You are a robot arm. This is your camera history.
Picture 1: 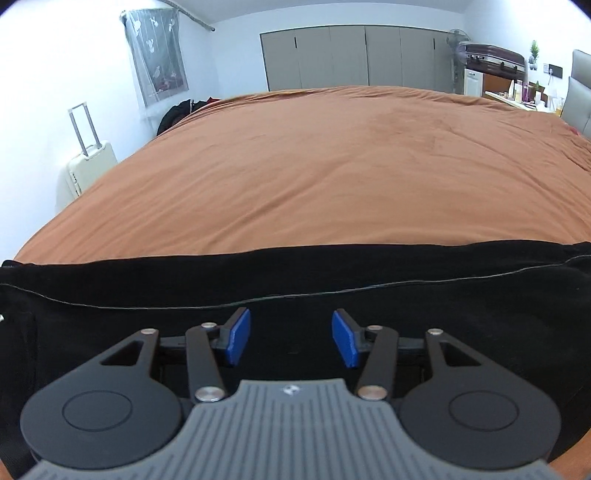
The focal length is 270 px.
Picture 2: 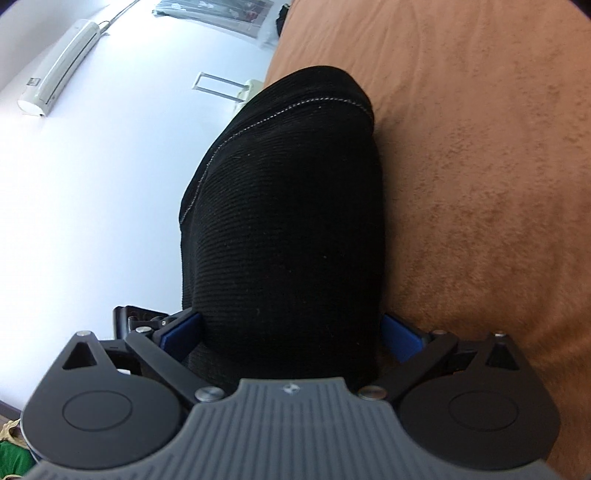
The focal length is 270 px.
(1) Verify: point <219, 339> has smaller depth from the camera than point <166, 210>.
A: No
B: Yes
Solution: B
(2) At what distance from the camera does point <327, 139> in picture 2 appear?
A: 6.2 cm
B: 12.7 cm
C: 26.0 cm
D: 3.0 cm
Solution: B
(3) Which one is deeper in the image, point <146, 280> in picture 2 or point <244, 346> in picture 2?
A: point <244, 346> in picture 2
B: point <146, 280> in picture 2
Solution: B
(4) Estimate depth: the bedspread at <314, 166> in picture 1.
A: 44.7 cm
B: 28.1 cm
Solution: A
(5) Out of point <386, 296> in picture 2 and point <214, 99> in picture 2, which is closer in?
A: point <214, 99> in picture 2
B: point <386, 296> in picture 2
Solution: B
